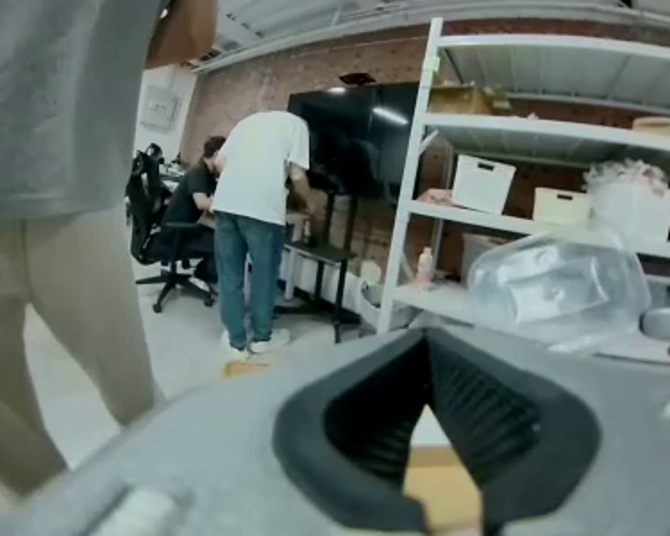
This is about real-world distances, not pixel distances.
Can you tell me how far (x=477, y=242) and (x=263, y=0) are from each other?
3.14m

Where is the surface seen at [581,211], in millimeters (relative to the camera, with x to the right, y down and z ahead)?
(940, -171, 754)

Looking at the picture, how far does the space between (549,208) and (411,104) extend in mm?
893

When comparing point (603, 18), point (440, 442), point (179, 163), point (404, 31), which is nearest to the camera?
point (440, 442)

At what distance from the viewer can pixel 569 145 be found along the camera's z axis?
801mm

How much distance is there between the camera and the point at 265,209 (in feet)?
4.65

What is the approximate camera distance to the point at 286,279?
2.52m

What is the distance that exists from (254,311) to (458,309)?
1.11m

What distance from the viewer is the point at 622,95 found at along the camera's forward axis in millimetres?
711

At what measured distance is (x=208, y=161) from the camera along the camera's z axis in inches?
75.02

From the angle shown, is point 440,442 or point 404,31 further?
point 404,31

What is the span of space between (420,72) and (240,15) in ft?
8.13

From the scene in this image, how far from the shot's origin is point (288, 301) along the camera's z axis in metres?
2.32

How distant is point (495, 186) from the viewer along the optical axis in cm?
91.8

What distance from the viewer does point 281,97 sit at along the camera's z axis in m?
2.46

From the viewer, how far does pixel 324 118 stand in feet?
5.32

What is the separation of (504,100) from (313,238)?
1390mm

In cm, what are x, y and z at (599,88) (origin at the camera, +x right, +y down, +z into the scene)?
(135.2, -89.2, 75.7)

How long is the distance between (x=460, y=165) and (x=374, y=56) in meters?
1.54

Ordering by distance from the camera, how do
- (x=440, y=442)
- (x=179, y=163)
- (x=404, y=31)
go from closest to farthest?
(x=440, y=442)
(x=404, y=31)
(x=179, y=163)

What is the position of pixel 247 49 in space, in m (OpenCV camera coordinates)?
(-1.255, -2.539, 2.702)

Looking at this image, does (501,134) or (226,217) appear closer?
(501,134)

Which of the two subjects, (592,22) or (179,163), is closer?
(592,22)
